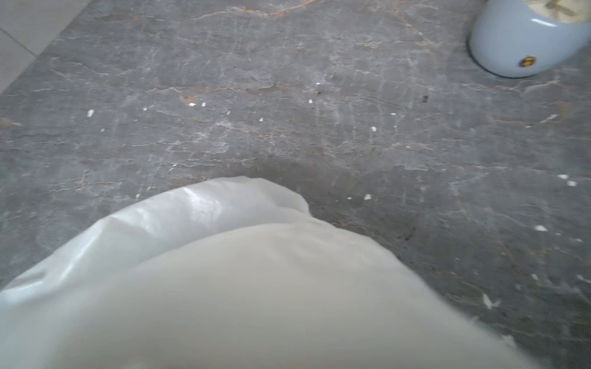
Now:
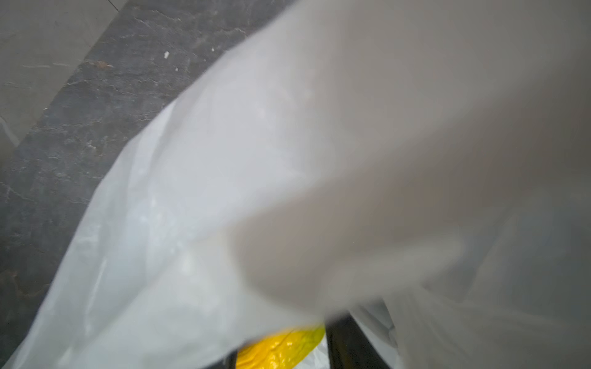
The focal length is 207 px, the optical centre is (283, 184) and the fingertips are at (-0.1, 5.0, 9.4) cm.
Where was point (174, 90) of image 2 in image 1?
[100, 154]
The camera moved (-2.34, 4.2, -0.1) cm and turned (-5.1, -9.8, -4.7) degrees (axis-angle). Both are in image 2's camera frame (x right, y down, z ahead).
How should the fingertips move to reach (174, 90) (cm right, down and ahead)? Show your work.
Match in image 1: (100, 154)
Lens distortion: small, but non-square pixels can throw off triangulation
Estimated depth ≈ 26.2 cm
Right of the camera ≈ -13.7 cm
Down from the camera ≈ -11.1 cm
Offset = (right, down, depth) - fingertips = (-13.7, -11.1, 26.2) - (-0.1, 5.0, 9.4) = (-13.6, -16.1, 16.8) cm
Between the fingers? no
